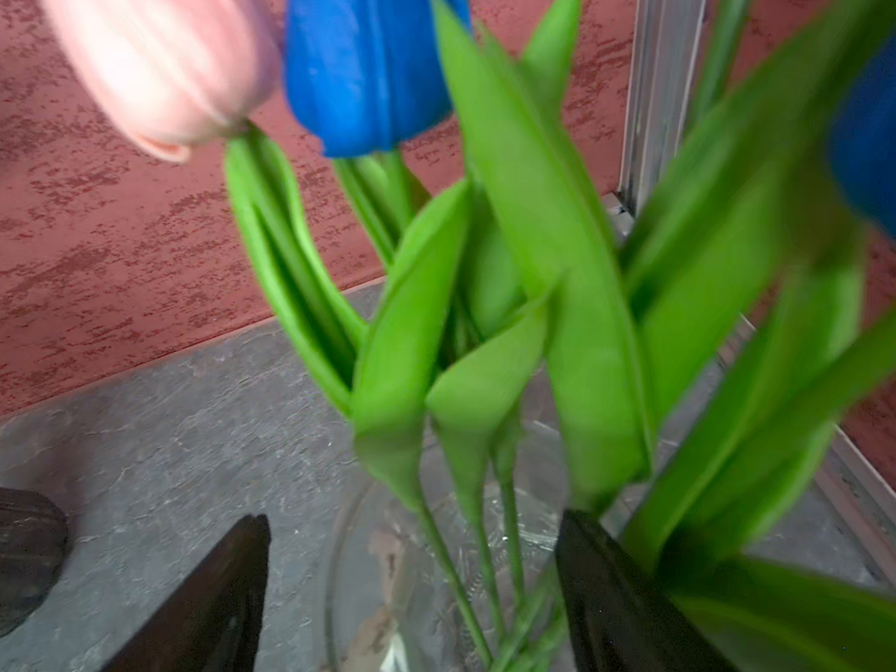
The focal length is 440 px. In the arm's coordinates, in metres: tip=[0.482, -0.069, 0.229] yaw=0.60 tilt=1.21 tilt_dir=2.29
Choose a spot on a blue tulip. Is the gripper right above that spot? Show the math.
Blue tulip: pixel (365, 86)
Going straight down, the gripper lands at: (521, 646)
Offset right in the image ≈ 0.013 m (measured parallel to the ground, though from here the point appears left of the landing spot)
Offset up in the image ≈ 0.053 m
Image right, in the arm's axes = (cos(yaw), sin(yaw)) = (cos(0.60), sin(0.60)) = (0.825, 0.565)
Image up, in the arm's axes = (-sin(yaw), cos(yaw)) = (-0.565, 0.825)
Move = offset right × image right + offset up × image up = 0.013 × (0.825, 0.565) + 0.053 × (-0.565, 0.825) = (-0.019, 0.051) m
New position = tip + move = (0.482, -0.069) + (-0.019, 0.051) = (0.463, -0.018) m
Length of the move = √((-0.019)² + 0.051²) = 0.054 m
Lined up (within 0.02 m)? 0.054 ≥ 0.02, so no
